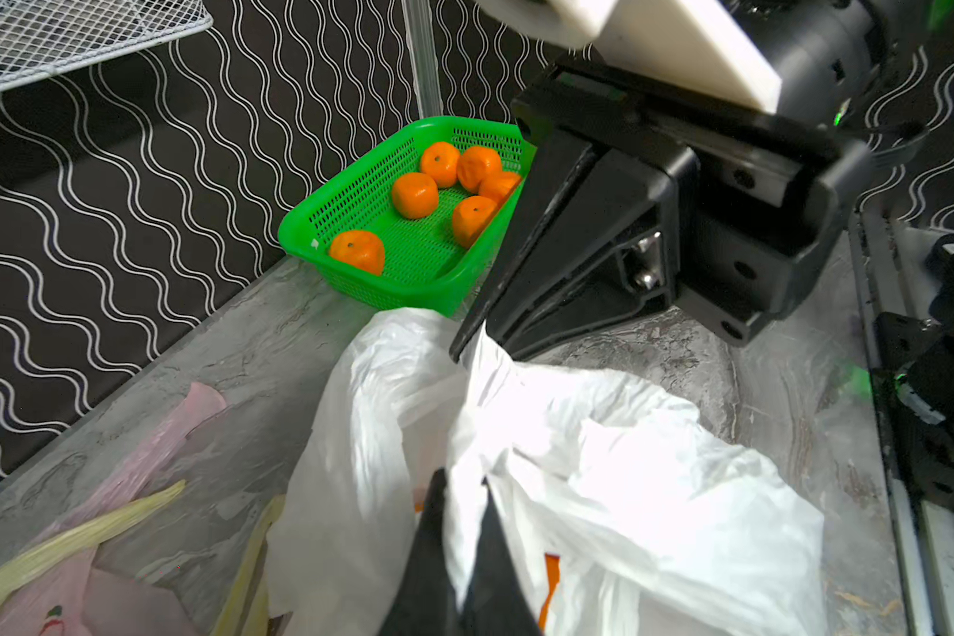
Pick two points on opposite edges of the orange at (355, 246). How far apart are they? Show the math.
Real size ~ 7.2 cm
Edge pixels: (334, 238), (384, 257)
Size in the image = sqrt((384 - 334)**2 + (257 - 238)**2) = 53 px
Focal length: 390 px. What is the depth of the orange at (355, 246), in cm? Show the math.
Distance from the camera = focal length * real size / size in the image = 390 * 7.2 / 53 = 53.0 cm
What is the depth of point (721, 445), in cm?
12.1
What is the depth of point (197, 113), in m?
0.482
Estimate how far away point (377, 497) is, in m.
0.111
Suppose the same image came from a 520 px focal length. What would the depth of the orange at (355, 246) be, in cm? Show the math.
Distance from the camera = focal length * real size / size in the image = 520 * 7.2 / 53 = 70.6 cm
